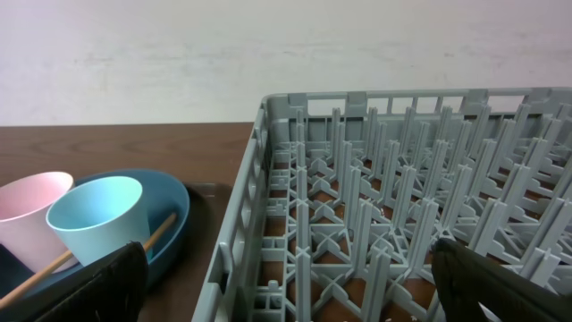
The three-part move needed to put the fingertips on the wooden chopstick at 40,275 is 205 millimetres left, 118 millimetres down and 106 millimetres forward.
The pink cup at 29,195 is positioned to the gripper's left.
The gripper's remaining advance to be level with the pink cup at 29,195 is 181 millimetres.
